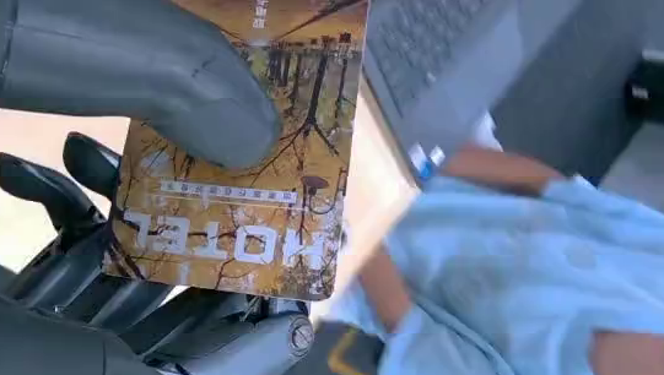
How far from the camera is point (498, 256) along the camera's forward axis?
2.741 feet

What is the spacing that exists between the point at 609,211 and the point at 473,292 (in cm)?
24.2

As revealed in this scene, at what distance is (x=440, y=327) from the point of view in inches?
31.66

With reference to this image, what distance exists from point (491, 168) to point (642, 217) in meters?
0.227

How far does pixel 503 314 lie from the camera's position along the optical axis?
787mm

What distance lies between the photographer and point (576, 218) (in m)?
0.856

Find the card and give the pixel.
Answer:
(313,130)

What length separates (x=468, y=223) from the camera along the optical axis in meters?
0.875

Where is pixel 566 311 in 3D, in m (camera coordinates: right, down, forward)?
(0.322, 0.174, 0.767)

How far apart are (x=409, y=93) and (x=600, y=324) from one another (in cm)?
46.0

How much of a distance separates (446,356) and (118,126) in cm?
60.5

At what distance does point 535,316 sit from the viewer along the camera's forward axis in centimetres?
77.2

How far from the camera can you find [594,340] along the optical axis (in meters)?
0.744

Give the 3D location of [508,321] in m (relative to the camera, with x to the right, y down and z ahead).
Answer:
(0.249, 0.193, 0.780)

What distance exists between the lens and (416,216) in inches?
35.65
